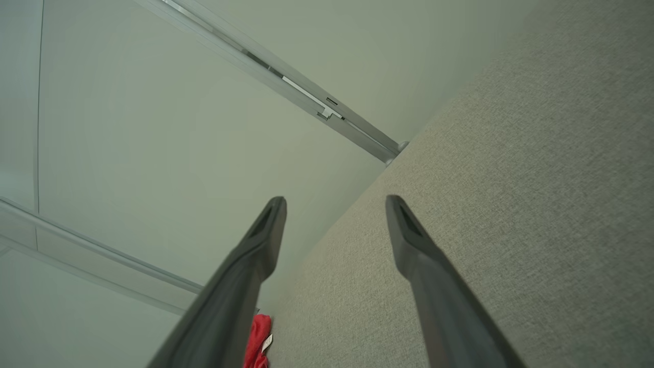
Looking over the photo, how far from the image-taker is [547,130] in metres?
0.216

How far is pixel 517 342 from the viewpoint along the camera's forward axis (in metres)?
0.160

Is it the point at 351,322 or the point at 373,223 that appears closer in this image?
the point at 351,322

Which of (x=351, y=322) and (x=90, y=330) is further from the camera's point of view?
(x=90, y=330)

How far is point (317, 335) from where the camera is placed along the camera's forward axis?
0.359 metres

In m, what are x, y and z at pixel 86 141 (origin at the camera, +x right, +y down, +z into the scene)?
(-0.736, -0.123, 0.742)

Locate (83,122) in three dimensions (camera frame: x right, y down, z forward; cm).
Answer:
(-71.6, -17.5, 71.2)

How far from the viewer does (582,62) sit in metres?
0.222

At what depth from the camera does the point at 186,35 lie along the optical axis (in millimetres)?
602

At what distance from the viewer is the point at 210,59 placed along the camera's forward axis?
0.628 meters

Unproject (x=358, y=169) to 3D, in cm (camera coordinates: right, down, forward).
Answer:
(9.5, -3.7, 77.1)

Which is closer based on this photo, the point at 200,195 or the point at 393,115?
the point at 393,115

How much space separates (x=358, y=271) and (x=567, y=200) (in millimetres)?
244

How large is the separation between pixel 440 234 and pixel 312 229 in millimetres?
660

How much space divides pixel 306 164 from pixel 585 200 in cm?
64.8

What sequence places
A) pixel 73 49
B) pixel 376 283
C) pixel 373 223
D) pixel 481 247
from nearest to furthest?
pixel 481 247 < pixel 376 283 < pixel 373 223 < pixel 73 49

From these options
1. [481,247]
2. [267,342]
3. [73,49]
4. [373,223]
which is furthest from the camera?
[73,49]

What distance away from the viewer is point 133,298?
0.925 m

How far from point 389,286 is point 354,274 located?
0.077m

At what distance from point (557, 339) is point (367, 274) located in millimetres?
205

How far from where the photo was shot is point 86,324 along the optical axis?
0.812m

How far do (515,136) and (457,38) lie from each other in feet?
1.536

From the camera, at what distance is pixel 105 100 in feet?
2.232
